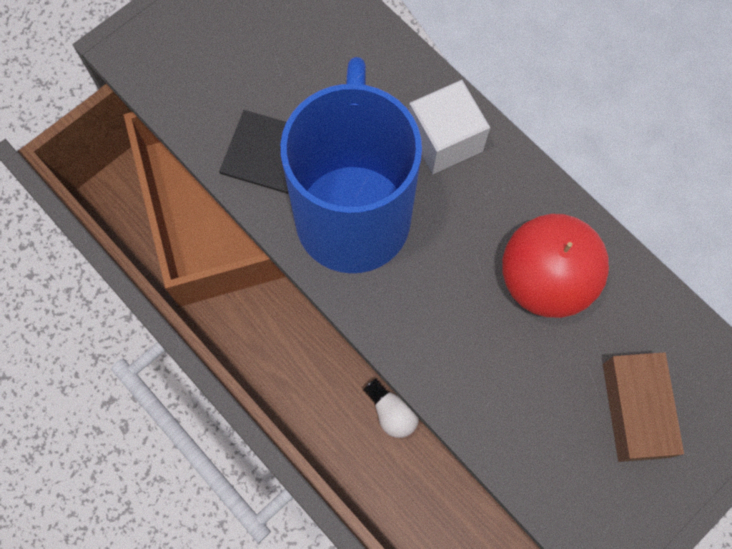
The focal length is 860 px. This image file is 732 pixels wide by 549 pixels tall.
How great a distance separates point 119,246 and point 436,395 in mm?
280

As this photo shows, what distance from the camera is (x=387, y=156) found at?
51.0 cm

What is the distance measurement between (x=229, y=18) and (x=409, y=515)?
0.358m

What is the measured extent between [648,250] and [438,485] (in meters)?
0.212

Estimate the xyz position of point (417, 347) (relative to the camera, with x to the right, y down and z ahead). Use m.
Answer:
(0.031, 0.044, 0.512)

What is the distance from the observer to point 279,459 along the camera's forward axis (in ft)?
1.659

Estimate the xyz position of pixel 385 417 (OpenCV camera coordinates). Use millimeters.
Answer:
(13, 97, 583)

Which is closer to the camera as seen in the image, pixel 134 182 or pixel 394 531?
pixel 394 531

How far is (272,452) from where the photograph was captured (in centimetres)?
50.7

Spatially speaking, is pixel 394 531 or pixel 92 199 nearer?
pixel 394 531

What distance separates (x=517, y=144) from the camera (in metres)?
0.552

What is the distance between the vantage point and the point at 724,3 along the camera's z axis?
172.0cm

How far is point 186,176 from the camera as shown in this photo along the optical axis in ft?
2.154

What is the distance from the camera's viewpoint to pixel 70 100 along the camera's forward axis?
817 mm

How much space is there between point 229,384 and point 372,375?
12.0 cm

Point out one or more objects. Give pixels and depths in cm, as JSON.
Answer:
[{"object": "bulb", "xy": [392, 411], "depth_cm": 58.2}, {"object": "block", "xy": [642, 407], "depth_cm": 48.0}]

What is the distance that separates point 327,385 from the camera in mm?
613

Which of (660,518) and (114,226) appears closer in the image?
(660,518)
